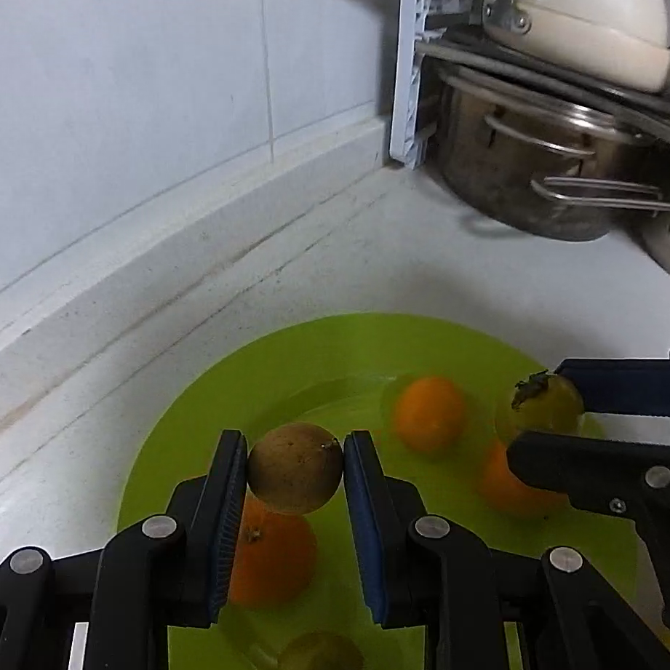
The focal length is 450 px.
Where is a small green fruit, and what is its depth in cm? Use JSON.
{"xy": [322, 665], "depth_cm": 11.3}
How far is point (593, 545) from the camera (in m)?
0.143
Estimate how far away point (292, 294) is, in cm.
27.5
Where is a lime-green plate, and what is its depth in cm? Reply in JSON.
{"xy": [191, 418], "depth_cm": 19.2}
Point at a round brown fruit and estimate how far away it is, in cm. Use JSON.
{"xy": [294, 467], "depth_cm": 11.0}
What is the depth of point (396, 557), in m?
0.072
